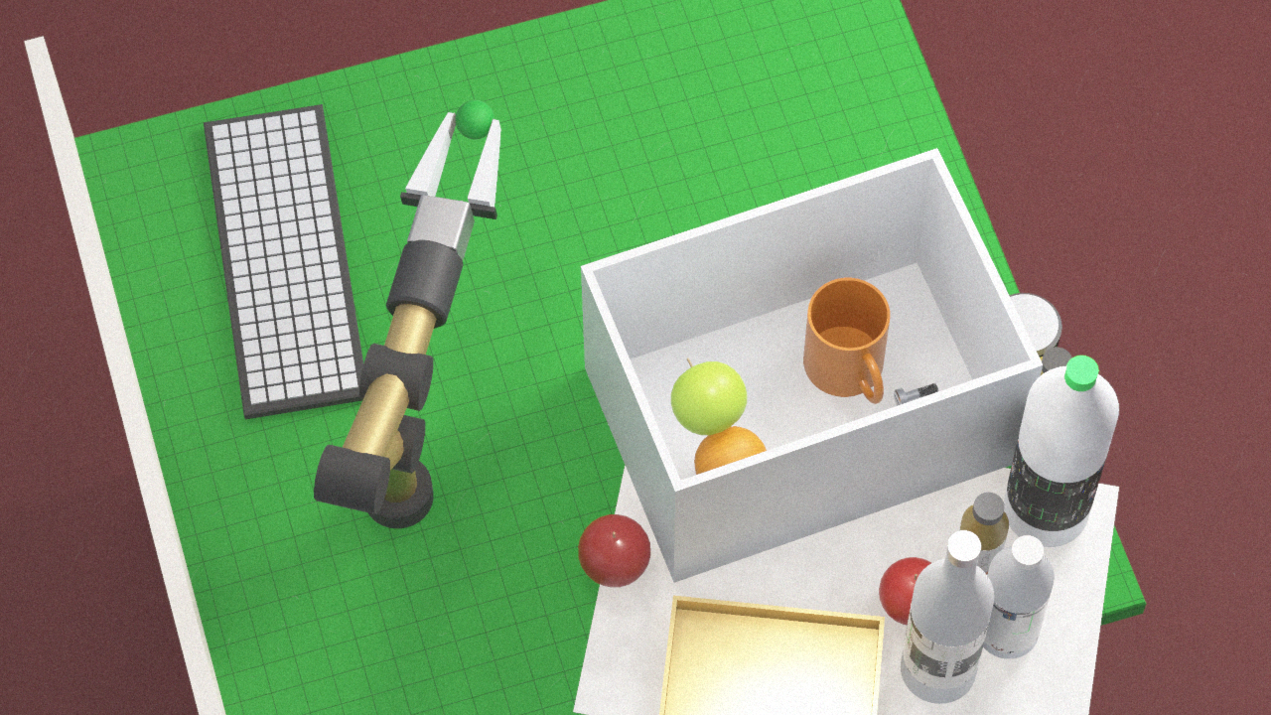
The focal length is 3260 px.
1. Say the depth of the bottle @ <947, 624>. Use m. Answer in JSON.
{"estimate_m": 3.06}
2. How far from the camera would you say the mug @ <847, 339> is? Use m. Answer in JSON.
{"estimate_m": 3.41}
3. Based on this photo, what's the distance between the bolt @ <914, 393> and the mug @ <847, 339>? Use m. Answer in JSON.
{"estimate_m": 0.10}
